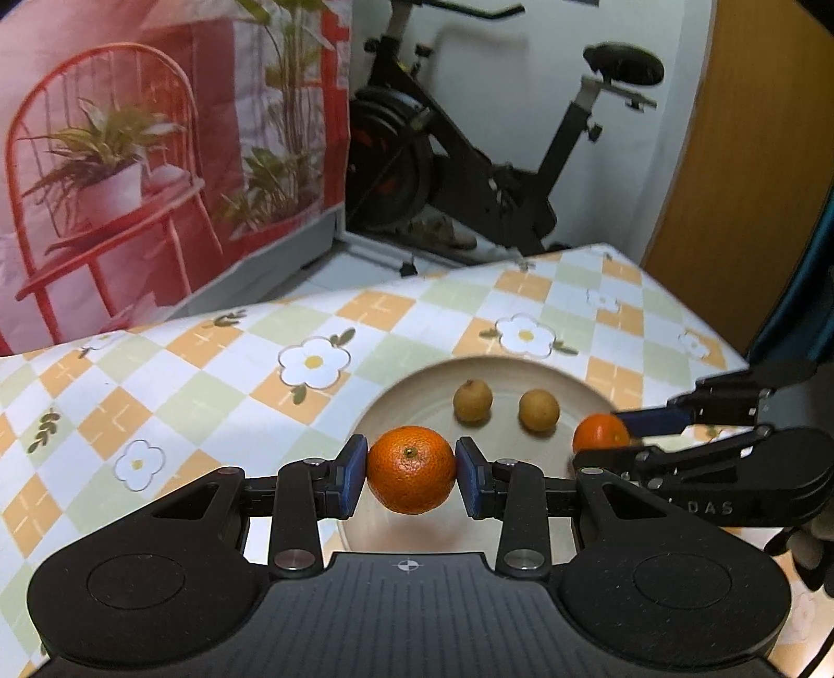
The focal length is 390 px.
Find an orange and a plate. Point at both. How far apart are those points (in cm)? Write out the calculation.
Orange: at (409, 472), depth ≈ 13.5 cm
Plate: at (421, 399), depth ≈ 25.6 cm
Gap across the image ≈ 1.5 cm
Depth gap = 25.6 - 13.5 = 12.1 cm
Total distance = sqrt(gap across the image^2 + depth gap^2) = sqrt(1.5^2 + 12.1^2) = 12.2 cm
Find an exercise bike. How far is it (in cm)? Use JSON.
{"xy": [395, 172], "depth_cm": 112.4}
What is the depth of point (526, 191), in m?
0.979
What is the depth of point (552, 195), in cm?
119.2
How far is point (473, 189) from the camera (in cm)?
105.7
